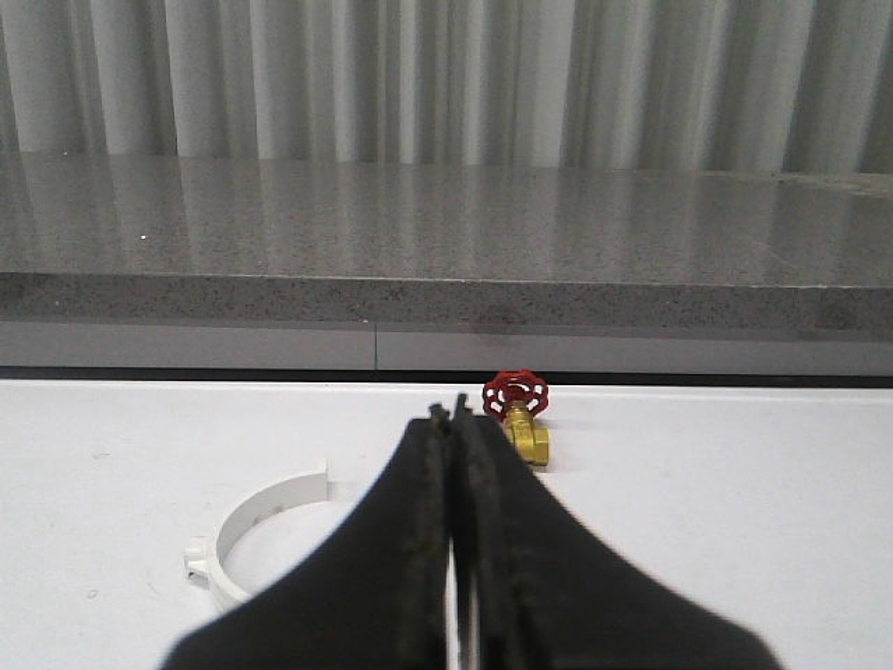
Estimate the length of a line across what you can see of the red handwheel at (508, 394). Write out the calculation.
Physical span ~ 5.0 cm
Endpoints: (483, 397), (547, 390)
Span in the image = sqrt((547 - 483)**2 + (397 - 390)**2) = 64 px
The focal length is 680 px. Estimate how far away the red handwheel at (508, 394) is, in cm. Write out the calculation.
Distance = focal length * physical span / span in the image = 680 * 5.0 / 64 = 53.1 cm
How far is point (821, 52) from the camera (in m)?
1.070
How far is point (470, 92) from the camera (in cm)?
105.5
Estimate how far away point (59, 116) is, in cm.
110.3
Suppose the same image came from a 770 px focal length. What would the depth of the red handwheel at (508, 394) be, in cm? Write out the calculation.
Distance = focal length * physical span / span in the image = 770 * 5.0 / 64 = 60.2 cm
